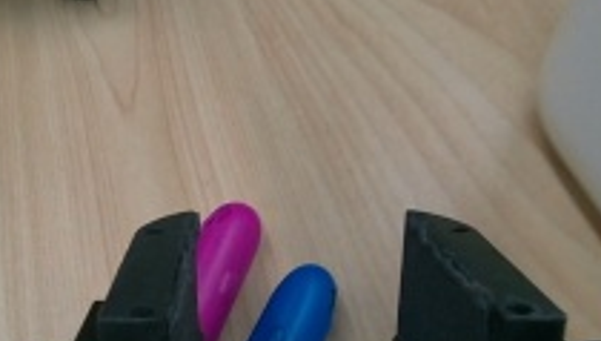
The image puts pixel [344, 224] at a depth of 6.9 inches.
The Euclidean distance from pixel [470, 110] to pixel [353, 18] measures 2.2 inches.
When pixel [124, 293] and pixel [387, 47] are compared by camera distance, the farther is pixel [387, 47].
In the real scene, pixel [359, 242] and pixel [224, 222] are separated by 1.6 inches, point to point.
Taking depth into account, pixel [387, 47] and pixel [124, 293] are 6.6 inches apart.
The depth of pixel [470, 110] is 8.1 inches.
